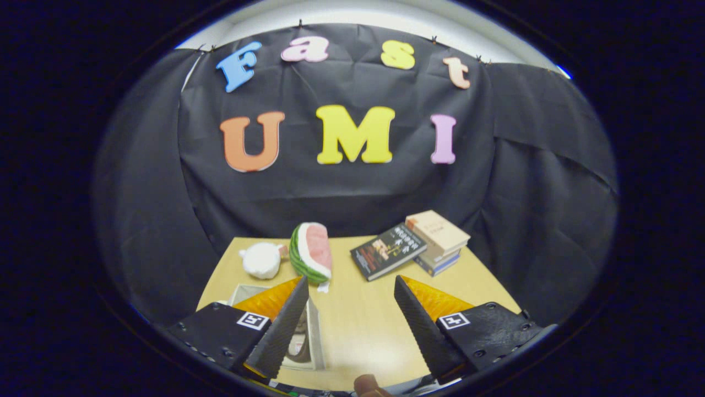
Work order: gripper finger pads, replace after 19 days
Is it the wooden table at (x=358, y=325) or the watermelon-slice plush at (x=312, y=252) that's farther from the camera?
Answer:
the watermelon-slice plush
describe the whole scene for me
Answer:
Two black gripper fingers with orange parts and square markers reach in over a light wooden table. On the table are a round white plush-looking item, a watermelon-slice plush, some books and a flat printed picture. Behind it hangs a black curtain with colorful letters.
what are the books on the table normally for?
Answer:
They're for reading.
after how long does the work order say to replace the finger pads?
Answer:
19 days
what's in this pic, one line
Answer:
A fisheye view of a gripper over a light wooden table with books and plush items, in front of a black curtain with colorful letters on it.
